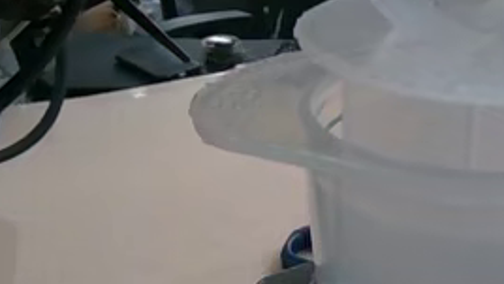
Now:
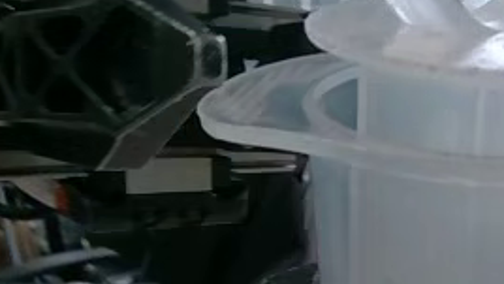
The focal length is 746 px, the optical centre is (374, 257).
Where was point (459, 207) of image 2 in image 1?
moved
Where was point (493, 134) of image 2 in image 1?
moved
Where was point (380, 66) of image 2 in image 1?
moved
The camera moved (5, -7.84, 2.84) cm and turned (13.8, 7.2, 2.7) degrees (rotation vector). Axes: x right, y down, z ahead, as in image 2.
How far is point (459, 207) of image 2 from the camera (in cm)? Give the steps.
Match in image 1: it moved, so can't triangulate
Estimated depth ≈ 7.5 cm
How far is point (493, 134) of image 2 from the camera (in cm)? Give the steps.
Match in image 1: it moved, so can't triangulate
Estimated depth ≈ 7.3 cm
